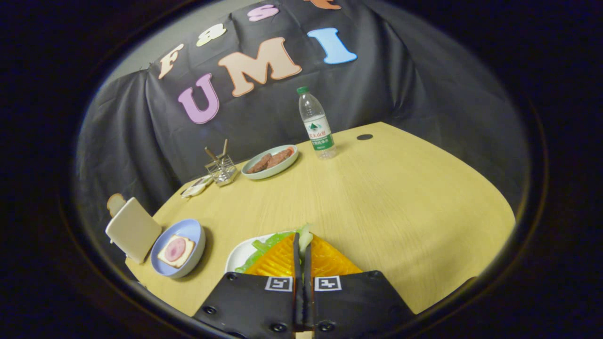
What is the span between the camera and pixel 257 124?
0.74m

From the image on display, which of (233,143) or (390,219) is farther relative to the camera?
(233,143)

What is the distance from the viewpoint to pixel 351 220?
0.737ft

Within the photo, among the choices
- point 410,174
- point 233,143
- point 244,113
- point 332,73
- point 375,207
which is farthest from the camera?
point 233,143

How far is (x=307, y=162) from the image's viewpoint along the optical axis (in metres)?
0.48

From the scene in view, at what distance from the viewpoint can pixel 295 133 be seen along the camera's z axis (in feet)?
2.51

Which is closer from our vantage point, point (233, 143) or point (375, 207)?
point (375, 207)

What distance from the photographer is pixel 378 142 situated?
44.6 centimetres

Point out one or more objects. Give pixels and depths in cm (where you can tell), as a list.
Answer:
- yellow wooden table (400, 203): 21.4 cm
- water bottle (317, 123)
- black disc (364, 137): 51.3 cm
- blue bowl (190, 230): 30.2 cm
- cream toaster (134, 230)
- small dish (197, 186): 59.1 cm

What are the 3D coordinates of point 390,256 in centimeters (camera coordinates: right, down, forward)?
(10.5, 11.4, 14.4)

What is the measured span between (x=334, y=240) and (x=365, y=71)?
78.8cm

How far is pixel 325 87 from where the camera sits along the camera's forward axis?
0.63 meters

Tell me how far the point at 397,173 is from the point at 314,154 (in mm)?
298

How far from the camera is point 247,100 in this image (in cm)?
67.4

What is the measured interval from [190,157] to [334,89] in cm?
99.5

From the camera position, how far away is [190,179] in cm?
89.4

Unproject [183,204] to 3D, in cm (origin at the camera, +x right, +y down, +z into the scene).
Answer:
(-54.3, 14.8, 51.9)

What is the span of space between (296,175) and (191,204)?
1.485 ft
